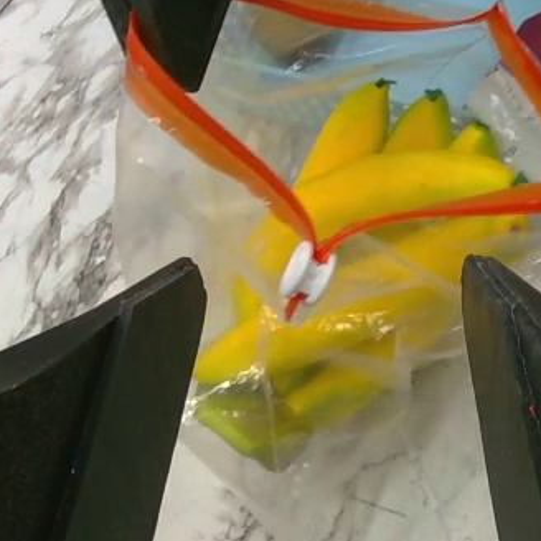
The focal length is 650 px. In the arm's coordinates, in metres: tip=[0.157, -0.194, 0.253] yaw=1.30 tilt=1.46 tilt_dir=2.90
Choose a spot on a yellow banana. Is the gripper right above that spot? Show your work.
Yellow banana: at (424, 126)
Where the gripper would land: (462, 467)
Gap right in the image ≈ 0.013 m, after correcting for the viewing angle (in raw pixels, the point is left of the landing spot)
Gap up in the image ≈ 0.111 m
Image right, in the arm's axes = (cos(yaw), sin(yaw)) = (cos(1.30), sin(1.30)) = (0.267, 0.964)
Image up, in the arm's axes = (-sin(yaw), cos(yaw)) = (-0.964, 0.267)
Move = gap right · image right + gap up · image up = 0.013 · (0.267, 0.964) + 0.111 · (-0.964, 0.267) = (-0.104, 0.042) m
New position = tip + move = (0.157, -0.194) + (-0.104, 0.042) = (0.053, -0.152) m
Distance to move = √((-0.104)² + 0.042²) = 0.112 m
Lined up (within 0.02 m)? 0.112 ≥ 0.02, so no
